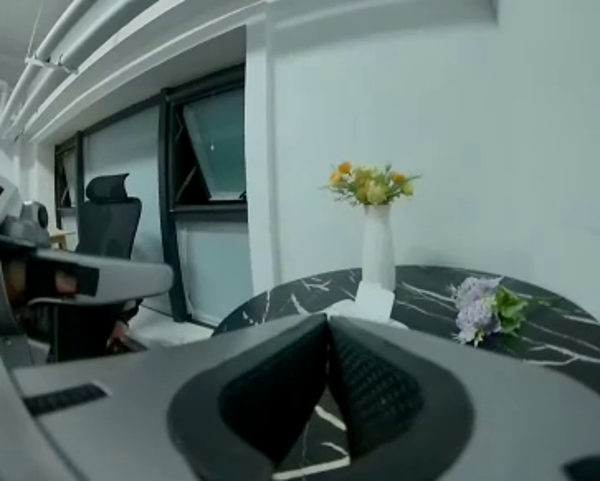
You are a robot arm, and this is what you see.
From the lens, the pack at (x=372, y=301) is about 0.44 m away.
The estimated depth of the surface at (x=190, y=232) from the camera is 1.71 m.
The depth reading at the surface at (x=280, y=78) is 0.92 m.
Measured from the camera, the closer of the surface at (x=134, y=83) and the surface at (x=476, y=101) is the surface at (x=476, y=101).
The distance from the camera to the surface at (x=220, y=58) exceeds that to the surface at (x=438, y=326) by 0.72 m.
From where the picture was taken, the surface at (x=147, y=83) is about 1.38 m away.
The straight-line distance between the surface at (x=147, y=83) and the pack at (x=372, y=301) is 1.89 m.
